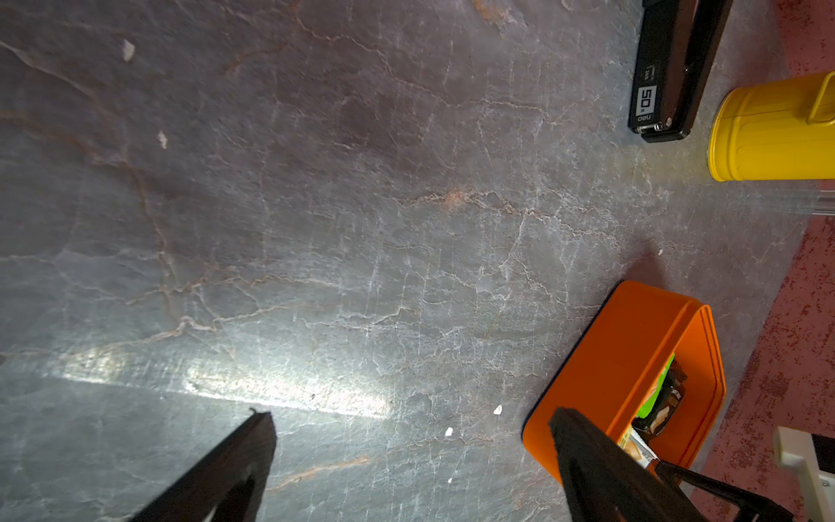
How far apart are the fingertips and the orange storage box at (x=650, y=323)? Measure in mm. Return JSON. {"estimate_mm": 249}
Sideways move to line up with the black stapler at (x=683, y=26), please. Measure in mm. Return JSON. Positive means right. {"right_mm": 196}
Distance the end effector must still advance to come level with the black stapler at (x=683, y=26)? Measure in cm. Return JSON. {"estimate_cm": 19.9}
